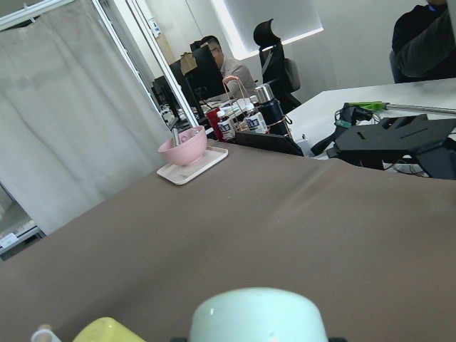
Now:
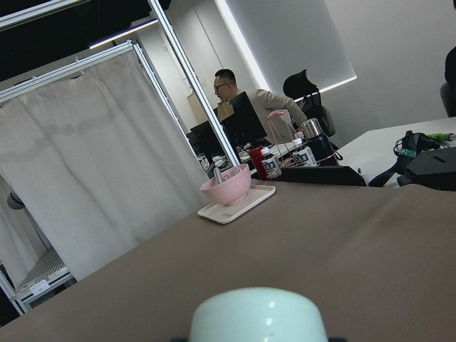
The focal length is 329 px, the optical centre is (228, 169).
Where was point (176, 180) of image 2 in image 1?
[138, 135]
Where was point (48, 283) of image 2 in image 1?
[16, 236]
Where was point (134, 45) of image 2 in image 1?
out of view
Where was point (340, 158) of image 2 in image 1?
[290, 122]
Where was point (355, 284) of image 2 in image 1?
[272, 247]
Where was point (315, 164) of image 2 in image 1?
[265, 128]
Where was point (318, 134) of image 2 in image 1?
[269, 99]
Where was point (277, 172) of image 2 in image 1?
[232, 134]
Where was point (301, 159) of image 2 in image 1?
[252, 124]
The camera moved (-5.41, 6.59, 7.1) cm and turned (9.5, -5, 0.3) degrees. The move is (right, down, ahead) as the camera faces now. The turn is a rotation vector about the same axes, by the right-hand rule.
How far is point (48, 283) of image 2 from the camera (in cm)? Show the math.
Same point in image 1: (16, 236)
Lens distortion: small
With the camera's turn undone = (16, 236) rotated by (-9.5, 5, -0.3) degrees = (46, 291)
Disparity in y = 291 − 283 = 8 px, too small to triangulate
Depth ≈ 171.4 cm
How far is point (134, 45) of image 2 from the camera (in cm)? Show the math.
Same point in image 1: out of view, so can't triangulate
Depth ≈ 186.1 cm
